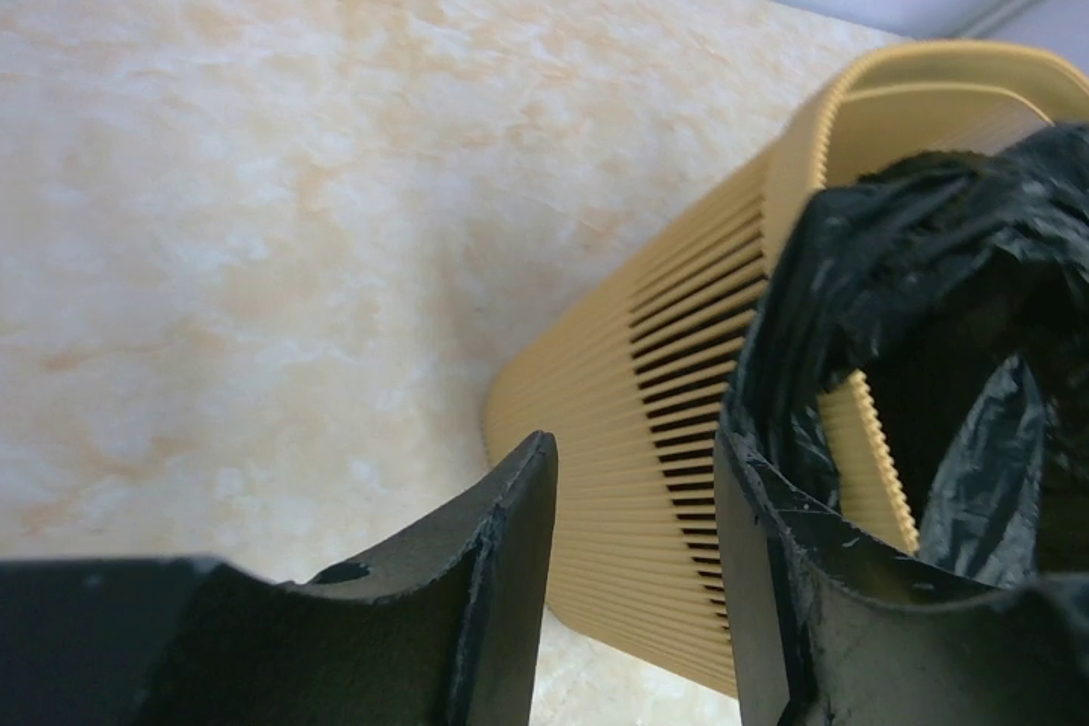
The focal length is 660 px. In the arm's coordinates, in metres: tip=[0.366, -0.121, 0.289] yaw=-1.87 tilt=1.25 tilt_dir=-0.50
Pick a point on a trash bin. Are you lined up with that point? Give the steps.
Trash bin: at (616, 381)
Where the gripper would land if lowered straight down: (389, 529)
Error right in the picture ~ 0.046 m
Error up in the picture ~ 0.047 m
Picture right, in the arm's axes = (cos(yaw), sin(yaw)) = (cos(-1.87), sin(-1.87)) = (-0.295, -0.956)
Picture up, in the arm's axes = (-sin(yaw), cos(yaw)) = (0.956, -0.295)
Move = error right * picture right + error up * picture up = 0.046 * (-0.295, -0.956) + 0.047 * (0.956, -0.295) = (0.031, -0.058) m
New position = tip + move = (0.366, -0.121) + (0.031, -0.058) = (0.397, -0.179) m
Length of the move = sqrt(0.031**2 + (-0.058)**2) = 0.066 m
Lined up (within 0.02 m)? 0.066 >= 0.02, so no
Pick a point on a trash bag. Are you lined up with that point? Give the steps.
Trash bag: at (1065, 480)
Where the gripper would land if lowered straight down: (389, 529)
Error right in the picture ~ 0.264 m
Error up in the picture ~ 0.017 m
Picture right, in the arm's axes = (cos(yaw), sin(yaw)) = (cos(-1.87), sin(-1.87)) = (-0.295, -0.956)
Picture up, in the arm's axes = (-sin(yaw), cos(yaw)) = (0.956, -0.295)
Move = error right * picture right + error up * picture up = 0.264 * (-0.295, -0.956) + 0.017 * (0.956, -0.295) = (-0.062, -0.257) m
New position = tip + move = (0.366, -0.121) + (-0.062, -0.257) = (0.304, -0.378) m
Length of the move = sqrt((-0.062)**2 + (-0.257)**2) = 0.264 m
Lined up (within 0.02 m)? 0.264 >= 0.02, so no
